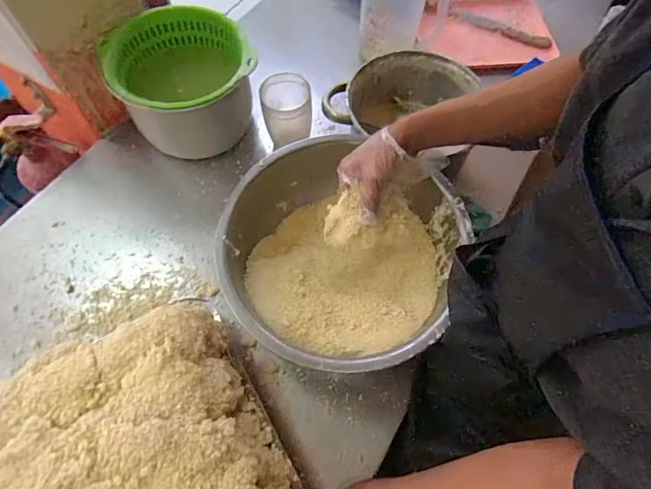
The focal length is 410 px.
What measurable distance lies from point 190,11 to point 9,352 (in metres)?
0.604

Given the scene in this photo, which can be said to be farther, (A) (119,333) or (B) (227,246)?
(B) (227,246)

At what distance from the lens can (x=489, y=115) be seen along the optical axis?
0.499m

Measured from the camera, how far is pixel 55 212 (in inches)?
27.48

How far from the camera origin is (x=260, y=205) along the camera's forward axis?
64.6cm

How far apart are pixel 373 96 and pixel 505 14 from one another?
46.4cm

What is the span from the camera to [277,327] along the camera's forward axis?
0.541 meters

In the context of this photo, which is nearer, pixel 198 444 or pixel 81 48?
pixel 198 444

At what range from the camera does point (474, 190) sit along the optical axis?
2.432 ft

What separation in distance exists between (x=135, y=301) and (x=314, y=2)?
2.730 ft

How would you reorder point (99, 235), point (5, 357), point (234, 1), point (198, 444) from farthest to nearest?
point (234, 1), point (99, 235), point (5, 357), point (198, 444)

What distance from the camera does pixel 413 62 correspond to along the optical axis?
2.366 ft

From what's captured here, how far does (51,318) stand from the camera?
632mm

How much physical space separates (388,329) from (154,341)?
28.7 centimetres

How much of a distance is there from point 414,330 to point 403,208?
0.167m

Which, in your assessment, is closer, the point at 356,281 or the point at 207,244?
the point at 356,281

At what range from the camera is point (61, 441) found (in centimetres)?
41.4

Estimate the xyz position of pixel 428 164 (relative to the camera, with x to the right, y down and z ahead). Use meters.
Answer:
(0.139, -0.107, 0.545)

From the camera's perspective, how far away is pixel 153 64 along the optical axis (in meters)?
0.747

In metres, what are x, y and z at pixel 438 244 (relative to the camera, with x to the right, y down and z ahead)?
(0.174, 0.001, 0.620)

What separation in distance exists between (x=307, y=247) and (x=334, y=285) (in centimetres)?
9.2

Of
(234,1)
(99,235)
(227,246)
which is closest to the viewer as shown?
(227,246)

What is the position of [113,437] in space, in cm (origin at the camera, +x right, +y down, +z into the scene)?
(-20.7, 19.0, 41.2)
